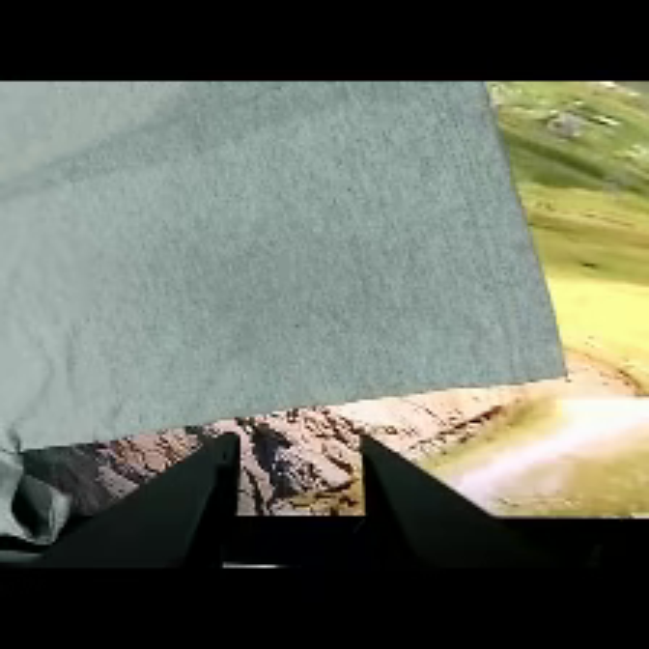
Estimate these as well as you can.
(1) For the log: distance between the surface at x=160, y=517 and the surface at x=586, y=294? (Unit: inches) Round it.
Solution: 10
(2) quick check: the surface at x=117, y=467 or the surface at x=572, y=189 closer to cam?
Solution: surface at x=572, y=189
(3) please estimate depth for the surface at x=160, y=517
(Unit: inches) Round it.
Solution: 5
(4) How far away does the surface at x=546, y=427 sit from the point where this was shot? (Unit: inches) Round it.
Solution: 14
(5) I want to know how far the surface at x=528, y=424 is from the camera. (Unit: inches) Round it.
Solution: 14
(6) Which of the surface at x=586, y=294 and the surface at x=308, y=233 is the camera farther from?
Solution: surface at x=308, y=233
